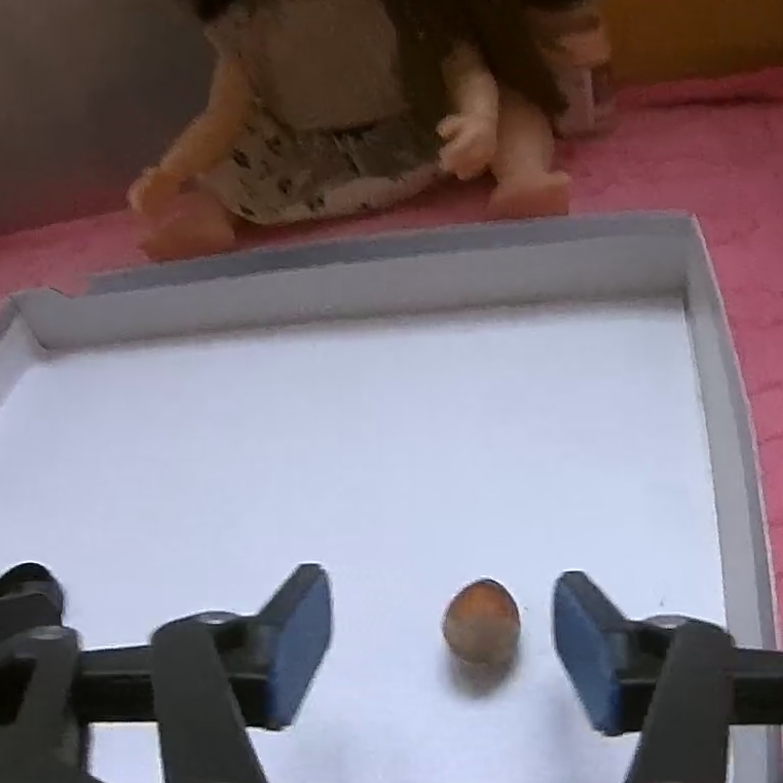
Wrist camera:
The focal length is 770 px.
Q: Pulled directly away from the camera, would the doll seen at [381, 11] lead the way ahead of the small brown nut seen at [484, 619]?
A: yes
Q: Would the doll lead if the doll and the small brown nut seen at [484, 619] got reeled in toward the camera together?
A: no
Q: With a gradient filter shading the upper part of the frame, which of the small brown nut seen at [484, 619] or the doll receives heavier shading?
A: the doll
